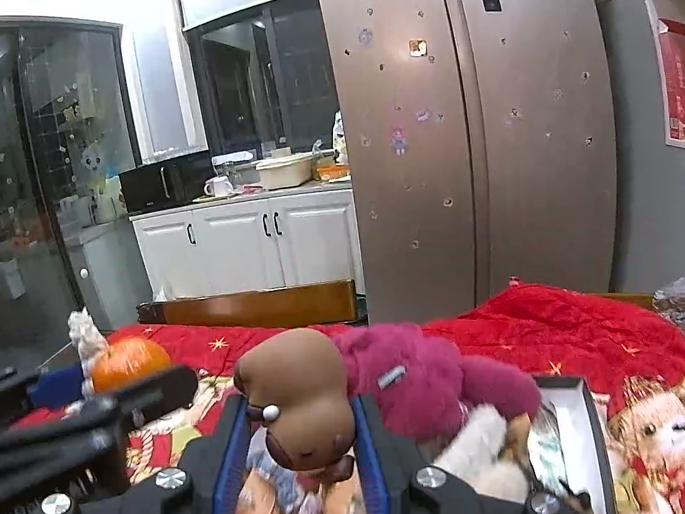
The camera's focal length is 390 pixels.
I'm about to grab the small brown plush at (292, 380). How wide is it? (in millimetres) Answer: 26 mm.
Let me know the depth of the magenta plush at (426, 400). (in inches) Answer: 9.9 in.
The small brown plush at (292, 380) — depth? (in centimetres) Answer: 10.9 cm.
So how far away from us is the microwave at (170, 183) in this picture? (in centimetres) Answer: 188.5 cm.
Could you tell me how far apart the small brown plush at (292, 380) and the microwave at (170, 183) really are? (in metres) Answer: 2.009 m.
